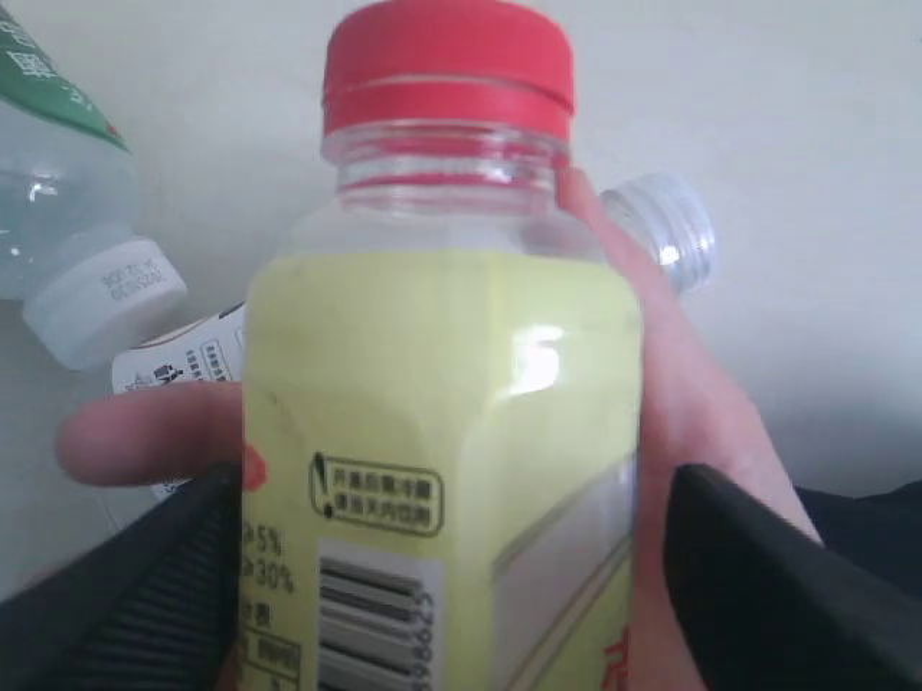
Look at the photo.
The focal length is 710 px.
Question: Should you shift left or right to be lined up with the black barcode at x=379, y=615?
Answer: left

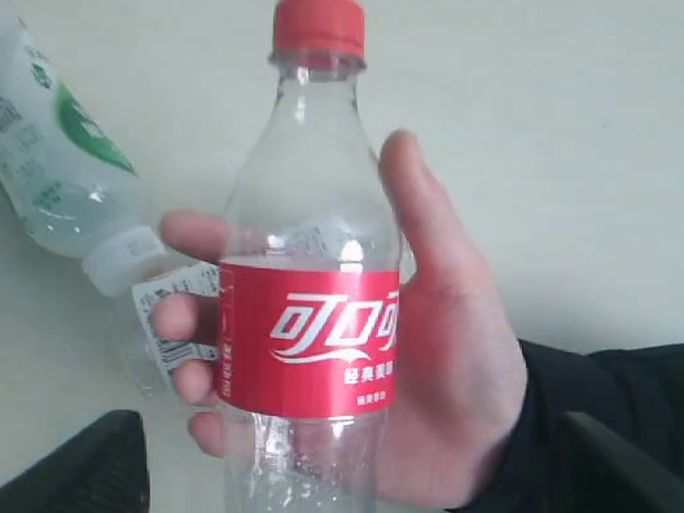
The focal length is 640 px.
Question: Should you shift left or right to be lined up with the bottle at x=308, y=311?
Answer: left

